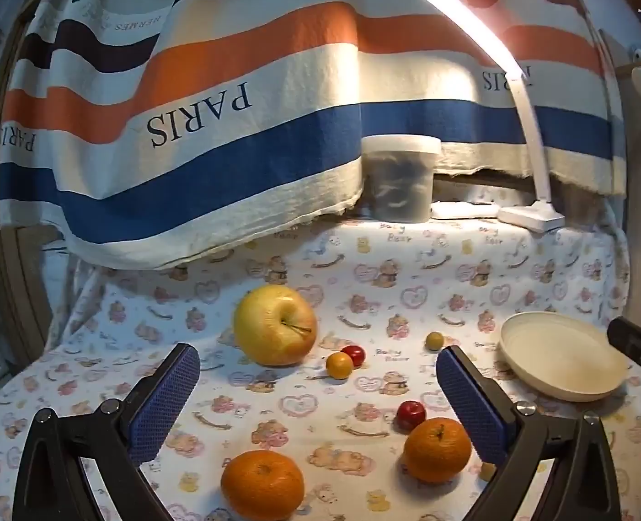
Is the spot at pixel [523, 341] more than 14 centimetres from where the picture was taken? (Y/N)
Y
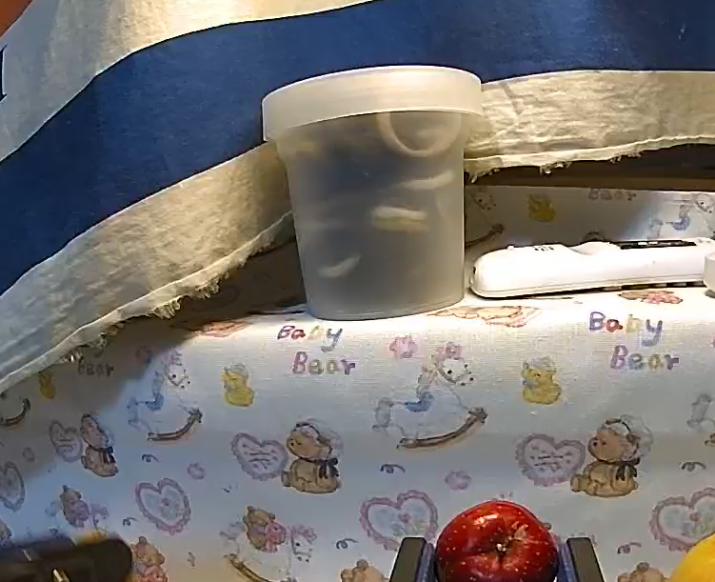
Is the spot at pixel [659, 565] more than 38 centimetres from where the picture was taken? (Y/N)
N
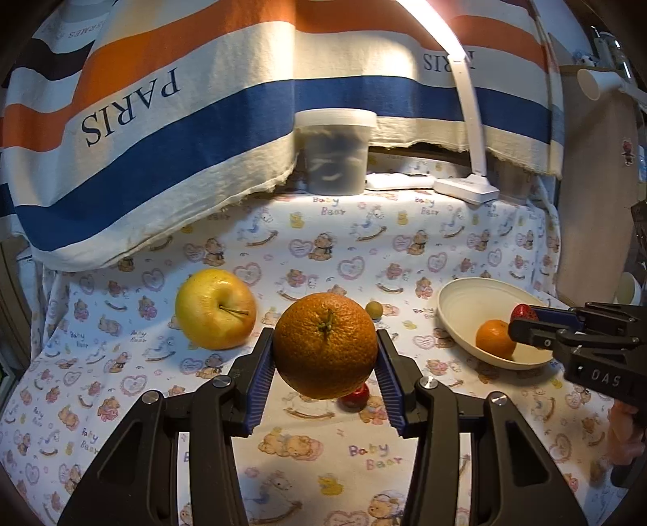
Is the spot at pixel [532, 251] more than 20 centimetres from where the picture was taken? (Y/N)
Y
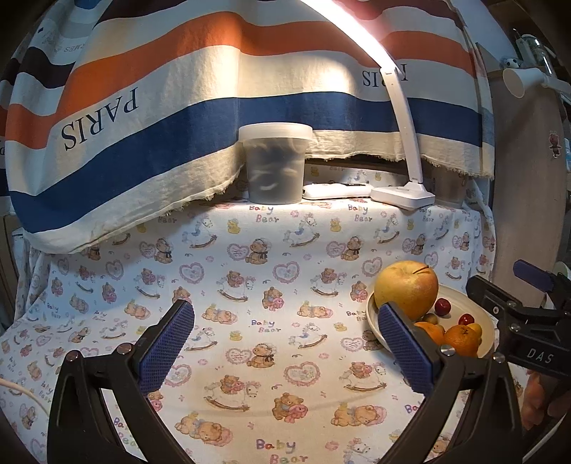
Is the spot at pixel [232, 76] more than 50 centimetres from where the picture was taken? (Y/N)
N
